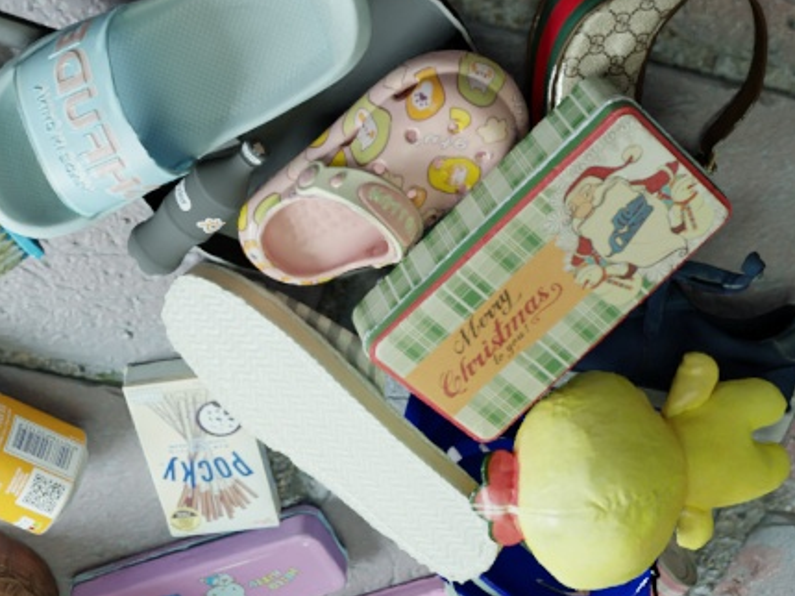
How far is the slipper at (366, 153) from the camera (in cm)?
98.2
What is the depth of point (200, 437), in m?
1.184
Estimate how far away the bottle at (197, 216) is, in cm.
100.9
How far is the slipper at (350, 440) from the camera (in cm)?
108.0
